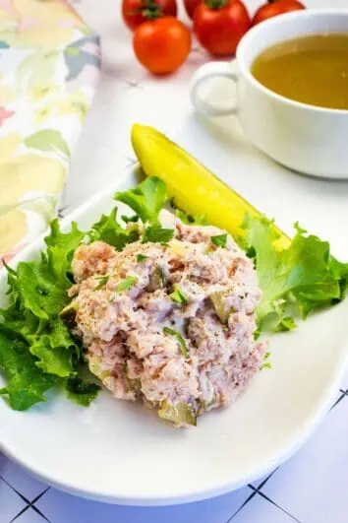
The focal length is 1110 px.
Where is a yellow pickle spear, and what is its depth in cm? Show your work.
Position in the image: (193, 183)
Opposite edges: (132, 134), (281, 248)
Span in the image = sqrt((281 - 132)^2 + (248 - 134)^2) = 188 px
Real span ≈ 10.3 cm
Depth = focal length * real span / span in the image = 1110 * 10.3 / 188 = 60.8 cm
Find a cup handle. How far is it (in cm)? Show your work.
Position in the image: (202, 79)
Opposite edges: (208, 115), (214, 62)
Span in the image = sqrt((214 - 208)^2 + (115 - 62)^2) = 53 px
Real span ≈ 3.2 cm
Depth = focal length * real span / span in the image = 1110 * 3.2 / 53 = 67.0 cm
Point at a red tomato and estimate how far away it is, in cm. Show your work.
Position in the image: (162, 44)
Opposite edges: (137, 57), (189, 31)
Span in the image = sqrt((189 - 137)^2 + (57 - 31)^2) = 58 px
Real span ≈ 4.0 cm
Depth = focal length * real span / span in the image = 1110 * 4.0 / 58 = 76.6 cm
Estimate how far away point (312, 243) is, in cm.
55.1
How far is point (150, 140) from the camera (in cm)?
62.1
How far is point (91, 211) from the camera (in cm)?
58.6
